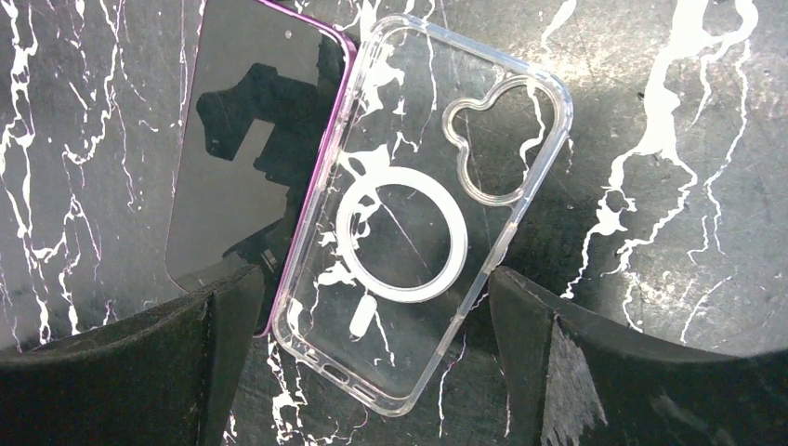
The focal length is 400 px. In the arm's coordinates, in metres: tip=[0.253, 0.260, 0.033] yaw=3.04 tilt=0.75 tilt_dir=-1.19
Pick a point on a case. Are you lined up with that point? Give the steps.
Case: at (406, 231)
Going straight down, the gripper lands at: (393, 260)
Error right in the image ~ 0.006 m
Error up in the image ~ 0.013 m
Image right, in the arm's axes = (cos(yaw), sin(yaw)) = (cos(3.04), sin(3.04)) = (-0.995, 0.101)
Image up, in the arm's axes = (-sin(yaw), cos(yaw)) = (-0.101, -0.995)
Move = error right * image right + error up * image up = 0.006 * (-0.995, 0.101) + 0.013 * (-0.101, -0.995) = (-0.007, -0.012) m
Target = tip + move = (0.253, 0.260) + (-0.007, -0.012) = (0.246, 0.248) m
Length of the move = sqrt((-0.007)**2 + (-0.012)**2) = 0.014 m
Lined up (within 0.02 m)? 0.014 < 0.02, so yes
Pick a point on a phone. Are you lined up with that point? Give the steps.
Phone: at (274, 58)
Going straight down, the gripper lands at: (393, 260)
Error right in the image ~ -0.046 m
Error up in the image ~ 0.081 m
Image right, in the arm's axes = (cos(yaw), sin(yaw)) = (cos(3.04), sin(3.04)) = (-0.995, 0.101)
Image up, in the arm's axes = (-sin(yaw), cos(yaw)) = (-0.101, -0.995)
Move = error right * image right + error up * image up = -0.046 * (-0.995, 0.101) + 0.081 * (-0.101, -0.995) = (0.038, -0.085) m
Target = tip + move = (0.253, 0.260) + (0.038, -0.085) = (0.291, 0.175) m
Length of the move = sqrt(0.038**2 + (-0.085)**2) = 0.093 m
Lined up (within 0.02 m)? 0.093 >= 0.02, so no
